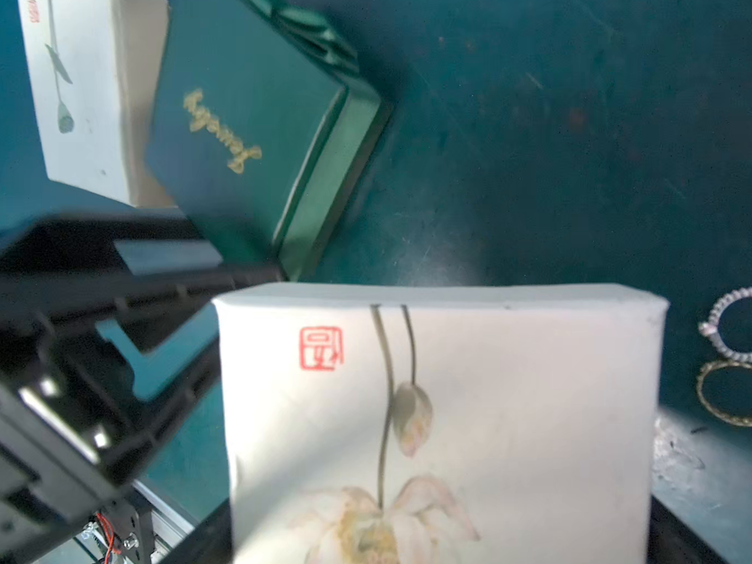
how much to move the arm left or right and up or down so it lines up with the green jewelry box seen at (270, 115)
[centimeters]
Answer: left 6.0 cm, up 8.5 cm
Please report the distance between the fingertips and the white box seen at (494, 543). [centimeters]
Answer: 2.7 cm
